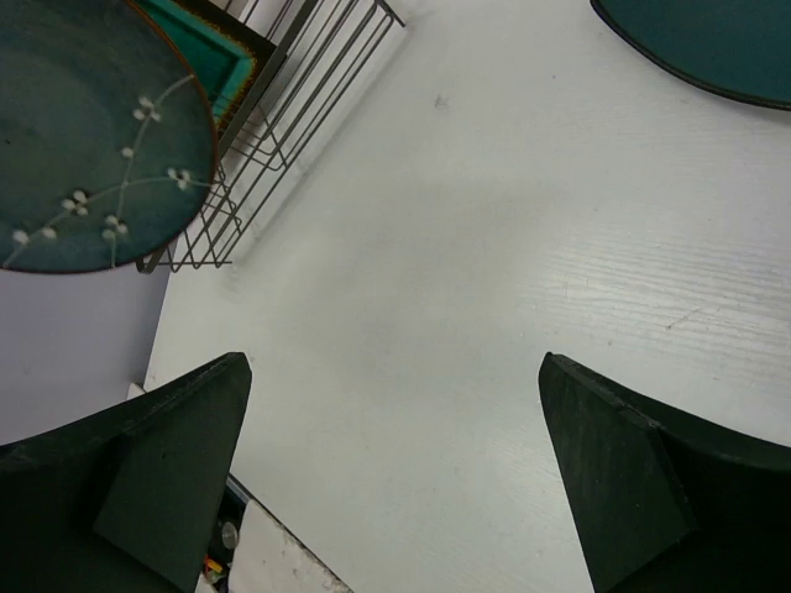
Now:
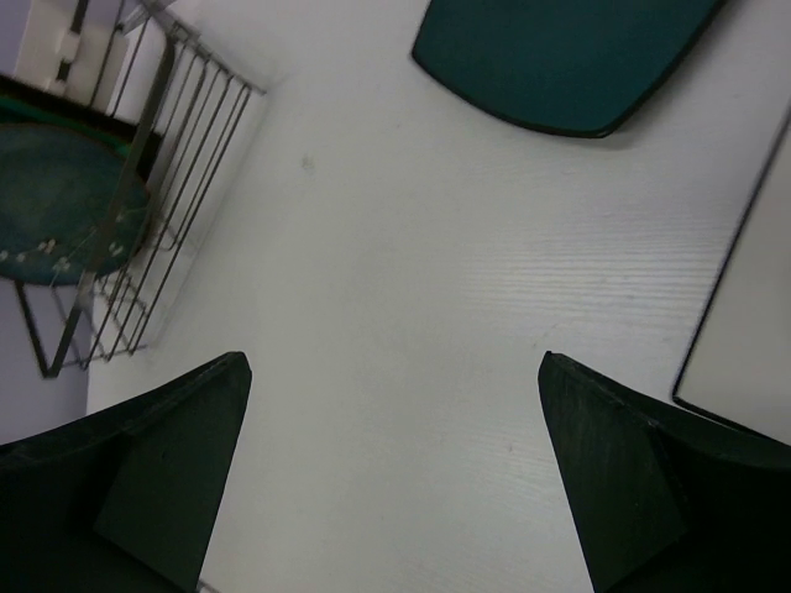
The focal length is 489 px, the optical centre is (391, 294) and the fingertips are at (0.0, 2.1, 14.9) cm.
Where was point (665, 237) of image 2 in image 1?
out of view
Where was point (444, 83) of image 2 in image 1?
[623, 35]
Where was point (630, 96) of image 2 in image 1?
out of view
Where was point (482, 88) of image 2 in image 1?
[671, 44]
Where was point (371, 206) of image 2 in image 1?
[505, 157]
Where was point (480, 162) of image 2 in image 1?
[644, 126]
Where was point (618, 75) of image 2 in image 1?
out of view
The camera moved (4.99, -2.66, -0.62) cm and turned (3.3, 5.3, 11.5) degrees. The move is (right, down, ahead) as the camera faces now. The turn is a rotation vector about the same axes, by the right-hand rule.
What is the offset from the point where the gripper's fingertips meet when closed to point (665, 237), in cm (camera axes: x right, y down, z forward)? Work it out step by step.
Same point in image 1: out of view, so can't triangulate
Estimated depth ≈ 26.3 cm
Right of the camera ≈ 14.9 cm
Down from the camera ≈ -3.1 cm
From the fingertips = (right, down, depth) − fingertips = (14.9, -3.1, 26.3) − (0.0, 2.1, 14.9) = (14.9, -5.2, 11.4) cm
Between the fingers? no
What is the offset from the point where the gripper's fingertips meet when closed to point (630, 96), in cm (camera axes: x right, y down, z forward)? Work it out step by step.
Same point in image 1: out of view, so can't triangulate
Estimated depth ≈ 26.0 cm
Right of the camera ≈ 12.9 cm
Down from the camera ≈ -10.7 cm
From the fingertips = (right, down, depth) − fingertips = (12.9, -10.7, 26.0) − (0.0, 2.1, 14.9) = (12.9, -12.8, 11.1) cm
Between the fingers? no
